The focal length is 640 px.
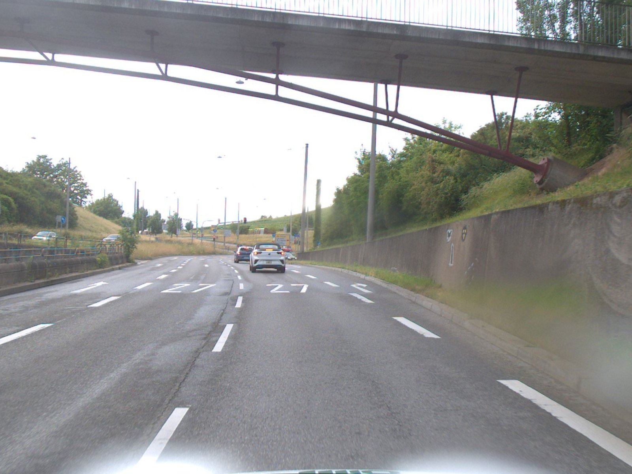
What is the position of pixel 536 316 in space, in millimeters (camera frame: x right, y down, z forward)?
(3635, 1257, 10510)

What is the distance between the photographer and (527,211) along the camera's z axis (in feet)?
44.0

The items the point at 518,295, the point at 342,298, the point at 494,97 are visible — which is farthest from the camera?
the point at 494,97

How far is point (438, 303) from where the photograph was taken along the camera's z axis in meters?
14.2

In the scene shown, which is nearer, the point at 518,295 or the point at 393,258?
the point at 518,295

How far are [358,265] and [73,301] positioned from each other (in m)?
19.8

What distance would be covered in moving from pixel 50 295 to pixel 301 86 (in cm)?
889

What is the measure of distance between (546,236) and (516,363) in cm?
470

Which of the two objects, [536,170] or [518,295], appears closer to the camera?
[518,295]

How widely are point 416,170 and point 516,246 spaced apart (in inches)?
763

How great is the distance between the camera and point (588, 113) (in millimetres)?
23416

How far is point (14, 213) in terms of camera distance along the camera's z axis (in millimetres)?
76959

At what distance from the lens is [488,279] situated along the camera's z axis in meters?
15.5

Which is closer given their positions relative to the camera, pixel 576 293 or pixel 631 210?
pixel 631 210

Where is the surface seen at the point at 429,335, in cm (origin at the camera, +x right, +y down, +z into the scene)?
(186, 155, 1048)

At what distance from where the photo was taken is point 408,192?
3283cm

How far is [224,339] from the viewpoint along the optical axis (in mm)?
9909

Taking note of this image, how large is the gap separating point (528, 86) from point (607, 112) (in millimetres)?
5318

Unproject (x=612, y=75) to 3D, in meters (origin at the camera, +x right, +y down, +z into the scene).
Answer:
(8.43, -4.36, 18.09)

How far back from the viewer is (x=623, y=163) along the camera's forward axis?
1484cm

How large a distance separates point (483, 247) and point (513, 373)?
9.07 m

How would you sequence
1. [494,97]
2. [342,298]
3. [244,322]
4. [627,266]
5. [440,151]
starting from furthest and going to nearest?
[440,151] → [494,97] → [342,298] → [244,322] → [627,266]

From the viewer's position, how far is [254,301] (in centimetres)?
1612
